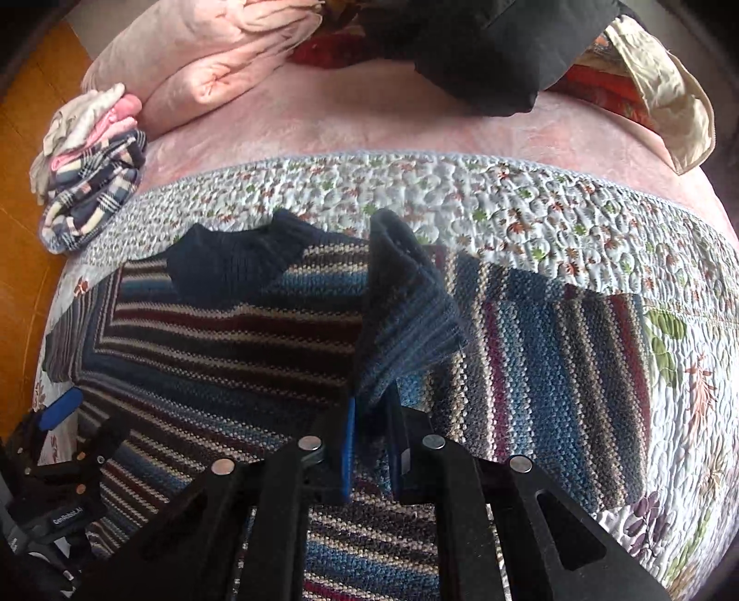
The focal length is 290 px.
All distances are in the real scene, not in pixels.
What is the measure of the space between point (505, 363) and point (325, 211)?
0.677 feet

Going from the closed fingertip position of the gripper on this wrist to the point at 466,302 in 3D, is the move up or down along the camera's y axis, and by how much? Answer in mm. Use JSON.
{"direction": "up", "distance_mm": 45}

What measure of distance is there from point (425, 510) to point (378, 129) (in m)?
0.387

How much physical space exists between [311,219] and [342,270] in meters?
0.080

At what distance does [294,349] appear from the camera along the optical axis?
20.2 cm

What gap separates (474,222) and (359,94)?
0.311 m

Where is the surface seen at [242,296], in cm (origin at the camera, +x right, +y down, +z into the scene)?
(-10.9, -1.6, 22.5)

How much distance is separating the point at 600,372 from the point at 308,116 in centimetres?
46.4

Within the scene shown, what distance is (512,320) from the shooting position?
0.177m

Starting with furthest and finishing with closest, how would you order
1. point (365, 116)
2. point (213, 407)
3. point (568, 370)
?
point (365, 116) → point (213, 407) → point (568, 370)

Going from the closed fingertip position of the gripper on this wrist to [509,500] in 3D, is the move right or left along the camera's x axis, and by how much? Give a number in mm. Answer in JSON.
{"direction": "right", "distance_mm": 36}

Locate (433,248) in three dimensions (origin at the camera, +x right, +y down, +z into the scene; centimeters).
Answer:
(4.7, -4.9, 20.1)

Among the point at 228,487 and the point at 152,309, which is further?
the point at 152,309

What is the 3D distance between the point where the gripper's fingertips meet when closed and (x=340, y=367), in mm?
64

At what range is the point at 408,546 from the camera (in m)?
0.138

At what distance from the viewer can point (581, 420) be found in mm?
138

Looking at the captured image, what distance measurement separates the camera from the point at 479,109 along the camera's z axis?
0.885ft

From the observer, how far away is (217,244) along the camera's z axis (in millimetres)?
254

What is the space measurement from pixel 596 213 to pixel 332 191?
0.881ft

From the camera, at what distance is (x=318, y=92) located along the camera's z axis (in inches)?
14.73

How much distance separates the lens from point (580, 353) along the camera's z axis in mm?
155

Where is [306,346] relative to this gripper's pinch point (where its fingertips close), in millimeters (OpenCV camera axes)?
(-47, -14, 71)

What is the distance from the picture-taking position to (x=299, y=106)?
0.364 m

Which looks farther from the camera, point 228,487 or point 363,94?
point 363,94

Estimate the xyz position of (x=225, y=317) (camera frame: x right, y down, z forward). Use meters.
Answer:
(-0.124, 0.003, 0.221)

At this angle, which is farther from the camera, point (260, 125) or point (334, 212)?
point (260, 125)

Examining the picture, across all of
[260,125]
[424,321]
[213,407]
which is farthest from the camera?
[260,125]
